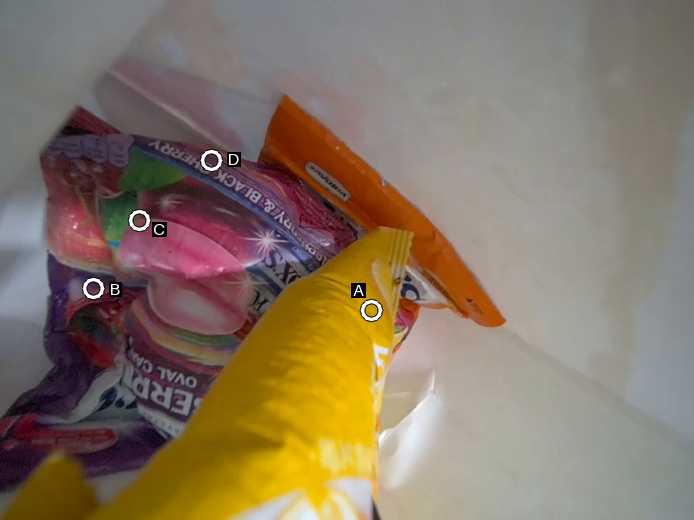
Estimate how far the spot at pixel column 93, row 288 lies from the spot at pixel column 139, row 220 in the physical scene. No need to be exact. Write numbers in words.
two inches
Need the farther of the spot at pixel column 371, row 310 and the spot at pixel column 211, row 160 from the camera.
the spot at pixel column 211, row 160
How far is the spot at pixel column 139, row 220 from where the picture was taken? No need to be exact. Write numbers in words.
five inches
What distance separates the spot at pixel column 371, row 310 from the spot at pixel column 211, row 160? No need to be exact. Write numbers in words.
four inches
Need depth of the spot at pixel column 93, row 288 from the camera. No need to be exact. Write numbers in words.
five inches
